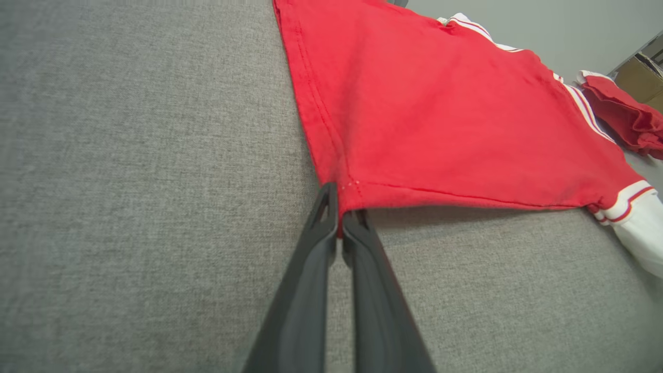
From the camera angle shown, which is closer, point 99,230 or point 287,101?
point 99,230

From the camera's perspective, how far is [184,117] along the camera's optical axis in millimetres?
137

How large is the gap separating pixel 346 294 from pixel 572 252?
191 mm

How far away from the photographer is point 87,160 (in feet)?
0.365

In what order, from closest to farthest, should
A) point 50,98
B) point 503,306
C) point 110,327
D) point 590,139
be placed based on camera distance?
point 110,327 → point 50,98 → point 503,306 → point 590,139

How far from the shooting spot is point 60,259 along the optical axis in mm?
92

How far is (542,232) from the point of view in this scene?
0.184m

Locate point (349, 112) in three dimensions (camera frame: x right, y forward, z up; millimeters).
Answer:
(14, 174, 47)

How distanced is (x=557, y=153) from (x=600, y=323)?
148 millimetres

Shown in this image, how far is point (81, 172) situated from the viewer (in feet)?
0.355

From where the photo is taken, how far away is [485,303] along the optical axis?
14.6cm

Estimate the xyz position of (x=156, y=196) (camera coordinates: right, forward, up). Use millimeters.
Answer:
(-78, 114, -7)

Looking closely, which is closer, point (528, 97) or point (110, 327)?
point (110, 327)

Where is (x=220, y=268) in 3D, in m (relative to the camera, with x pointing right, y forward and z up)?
(-0.047, 0.110, -0.038)

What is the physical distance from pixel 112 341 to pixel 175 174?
70mm

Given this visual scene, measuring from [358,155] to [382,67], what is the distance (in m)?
0.105

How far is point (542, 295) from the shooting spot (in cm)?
16.2

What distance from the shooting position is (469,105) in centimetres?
23.3

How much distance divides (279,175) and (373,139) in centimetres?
6.8

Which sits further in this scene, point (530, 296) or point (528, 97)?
point (528, 97)

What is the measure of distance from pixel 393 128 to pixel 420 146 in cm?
2.4

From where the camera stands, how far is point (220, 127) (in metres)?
0.141

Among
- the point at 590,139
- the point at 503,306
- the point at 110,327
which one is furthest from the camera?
the point at 590,139
